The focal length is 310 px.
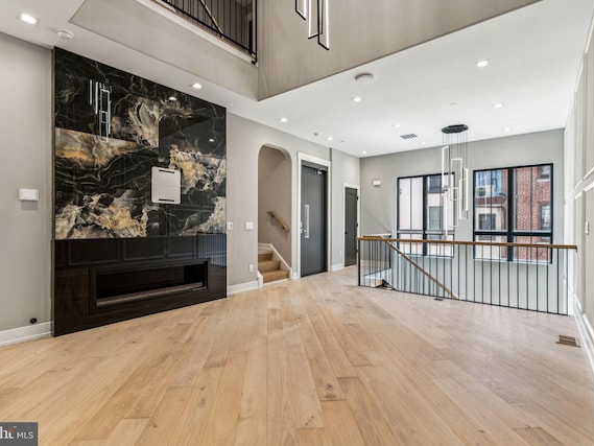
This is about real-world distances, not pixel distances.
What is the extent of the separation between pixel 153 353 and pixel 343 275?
4914mm

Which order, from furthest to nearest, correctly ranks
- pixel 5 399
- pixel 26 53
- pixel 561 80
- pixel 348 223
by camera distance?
pixel 348 223 > pixel 561 80 > pixel 26 53 > pixel 5 399

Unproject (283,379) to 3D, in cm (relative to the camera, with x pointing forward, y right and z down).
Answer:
(238, -10, 121)

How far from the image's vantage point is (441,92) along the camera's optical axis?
4.42m

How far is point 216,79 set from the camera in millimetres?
4236

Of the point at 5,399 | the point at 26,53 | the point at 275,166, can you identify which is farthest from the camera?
the point at 275,166

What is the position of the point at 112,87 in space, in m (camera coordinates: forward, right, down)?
(3.80, -2.27, -1.67)

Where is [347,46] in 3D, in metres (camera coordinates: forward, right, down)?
(3.80, 0.62, -2.19)

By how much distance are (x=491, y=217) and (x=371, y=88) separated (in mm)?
4860

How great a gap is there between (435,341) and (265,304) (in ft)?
8.03

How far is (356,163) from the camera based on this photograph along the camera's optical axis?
893 centimetres

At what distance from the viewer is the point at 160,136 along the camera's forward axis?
4310 mm

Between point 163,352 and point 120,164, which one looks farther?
point 120,164

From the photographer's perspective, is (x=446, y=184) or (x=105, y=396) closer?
(x=105, y=396)

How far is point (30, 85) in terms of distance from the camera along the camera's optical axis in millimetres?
3291

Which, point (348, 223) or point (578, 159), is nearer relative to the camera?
point (578, 159)

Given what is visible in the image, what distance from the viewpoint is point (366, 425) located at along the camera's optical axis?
183cm

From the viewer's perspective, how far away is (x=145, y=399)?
2.12m

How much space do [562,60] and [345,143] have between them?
438cm

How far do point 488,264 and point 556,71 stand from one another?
181 inches

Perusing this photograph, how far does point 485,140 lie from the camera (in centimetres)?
712

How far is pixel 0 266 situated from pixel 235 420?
117 inches

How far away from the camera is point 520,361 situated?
266 centimetres
